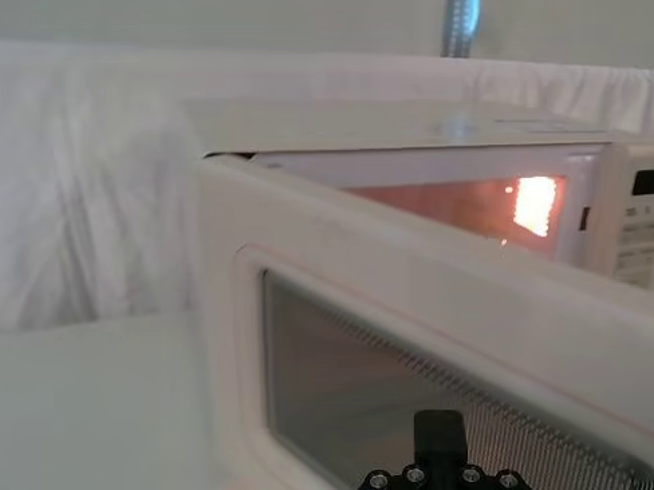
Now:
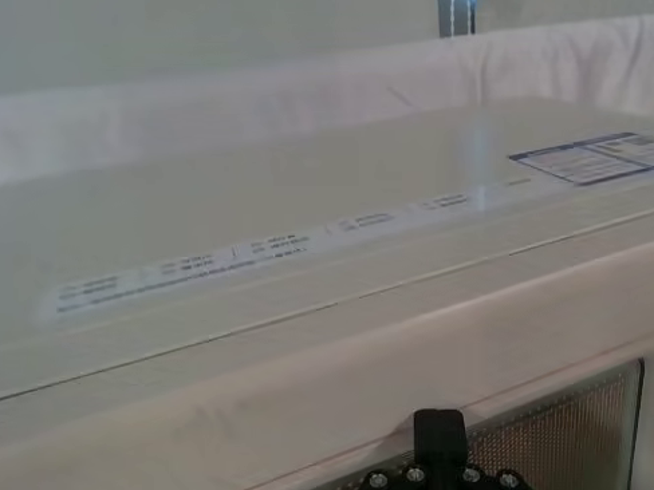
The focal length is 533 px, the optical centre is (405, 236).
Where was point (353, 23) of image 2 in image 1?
[379, 39]
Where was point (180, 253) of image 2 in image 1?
[335, 127]
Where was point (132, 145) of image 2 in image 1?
[241, 91]
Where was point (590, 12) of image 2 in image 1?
[553, 61]
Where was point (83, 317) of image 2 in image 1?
[311, 136]
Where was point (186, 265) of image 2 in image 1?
[343, 130]
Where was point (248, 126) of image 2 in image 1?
[318, 92]
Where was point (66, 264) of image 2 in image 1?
[276, 124]
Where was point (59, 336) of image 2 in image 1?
[306, 138]
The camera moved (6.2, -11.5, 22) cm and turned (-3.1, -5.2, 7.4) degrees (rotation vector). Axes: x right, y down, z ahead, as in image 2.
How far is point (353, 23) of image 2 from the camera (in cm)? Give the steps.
In image 1: (379, 39)
Lens distortion: small
Without the rotation = (379, 39) rotated by (3.1, 5.2, -7.4) degrees = (400, 8)
Disparity in x = 400 - 353 = 47 px
Pixels from centre = 400 - 405 = -5 px
Depth = (focal length × move right - pixels from centre × move ahead) / disparity = (533 × 6.2 - (-5) × 22) / 47 = (3304.6 - (-110)) / 47 = 3414.6 / 47 = 72.7 cm
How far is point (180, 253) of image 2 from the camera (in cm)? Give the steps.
In image 1: (335, 127)
Lens distortion: small
Without the rotation = (335, 127) rotated by (3.1, 5.2, -7.4) degrees = (368, 105)
Disparity in x = 368 - 180 = 188 px
Pixels from centre = 368 - 405 = -37 px
Depth = (focal length × move right - pixels from centre × move ahead) / disparity = (533 × 6.2 - (-37) × 22) / 188 = (3304.6 - (-814)) / 188 = 4118.6 / 188 = 21.9 cm
